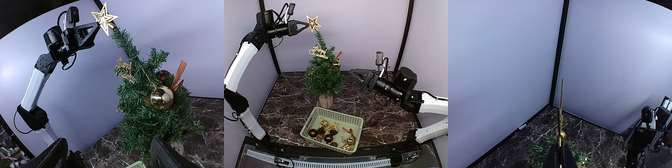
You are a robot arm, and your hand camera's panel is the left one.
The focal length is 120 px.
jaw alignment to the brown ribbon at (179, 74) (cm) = 14.6 to the right; 1.0 up
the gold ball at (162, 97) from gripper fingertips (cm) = 14.8
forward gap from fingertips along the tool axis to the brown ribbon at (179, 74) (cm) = 14.6
